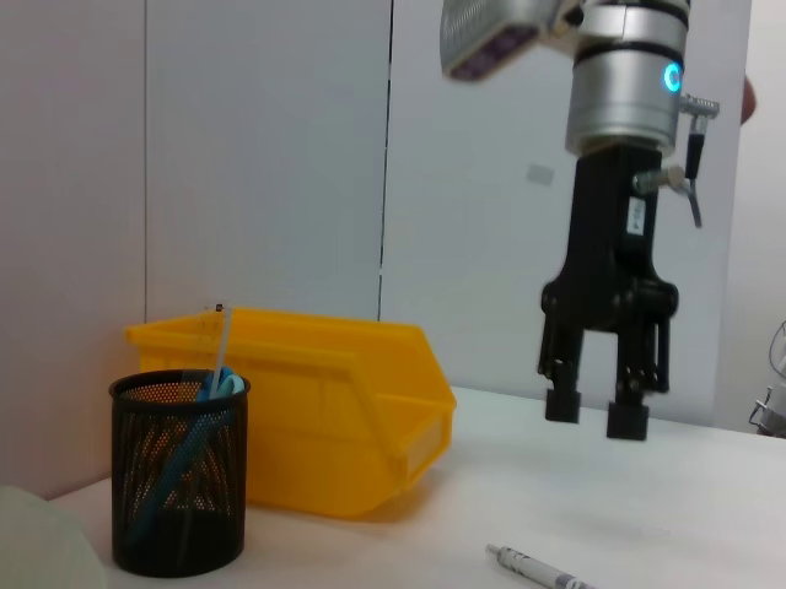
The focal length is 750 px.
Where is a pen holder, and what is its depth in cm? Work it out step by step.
Pixel: (178, 492)
Opposite edges: (112, 473), (246, 471)
Size in the image = sqrt((246 - 112)^2 + (473 - 471)^2) = 134 px
True size ≈ 7.7 cm
Depth = focal length * true size / size in the image = 750 * 7.7 / 134 = 43.1 cm
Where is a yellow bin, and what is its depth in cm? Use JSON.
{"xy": [330, 405], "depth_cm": 50.3}
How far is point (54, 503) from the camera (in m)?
0.534
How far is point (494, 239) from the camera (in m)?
0.902
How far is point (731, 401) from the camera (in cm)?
224.3
